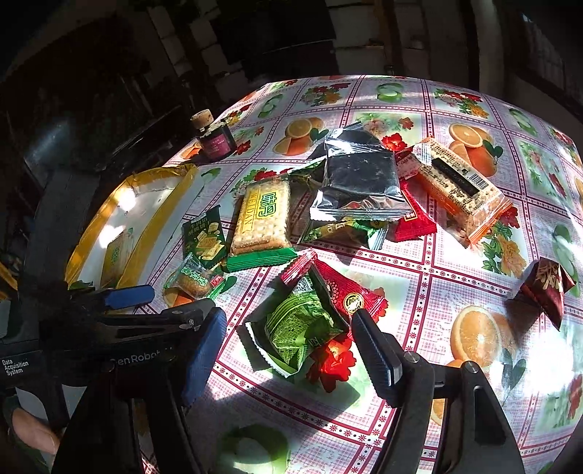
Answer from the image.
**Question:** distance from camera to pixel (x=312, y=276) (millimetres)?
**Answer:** I'd estimate 141 mm.

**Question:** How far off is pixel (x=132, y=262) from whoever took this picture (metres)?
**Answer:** Depth: 0.193 m.

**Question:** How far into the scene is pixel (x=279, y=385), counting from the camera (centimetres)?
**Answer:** About 12.6 cm from the camera.

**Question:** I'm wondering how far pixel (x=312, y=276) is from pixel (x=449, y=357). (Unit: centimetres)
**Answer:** It's about 10.8 cm.

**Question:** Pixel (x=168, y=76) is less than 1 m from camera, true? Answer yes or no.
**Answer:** No.

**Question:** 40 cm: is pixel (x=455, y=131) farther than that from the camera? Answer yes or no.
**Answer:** No.

